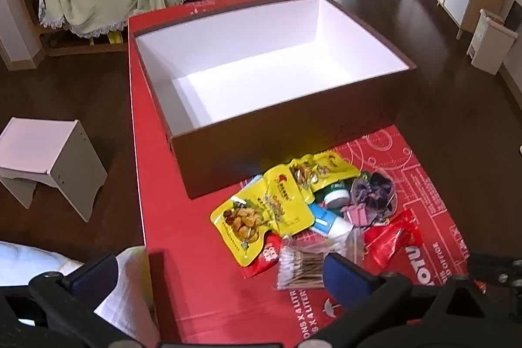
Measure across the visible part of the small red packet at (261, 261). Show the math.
Physical size ≈ 5.5 cm
Endpoints: (251, 277), (280, 237)
Size in the image = sqrt((280 - 251)^2 + (277 - 237)^2) = 49 px
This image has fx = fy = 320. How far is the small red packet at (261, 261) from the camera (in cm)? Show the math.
Depth = focal length * physical size / size in the image = 320 * 5.5 / 49 = 35.9 cm
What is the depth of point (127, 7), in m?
1.463
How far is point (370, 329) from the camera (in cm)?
6.6
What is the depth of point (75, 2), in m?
1.438
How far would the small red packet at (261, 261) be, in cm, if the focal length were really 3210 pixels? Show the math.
Depth = focal length * physical size / size in the image = 3210 * 5.5 / 49 = 360.3 cm
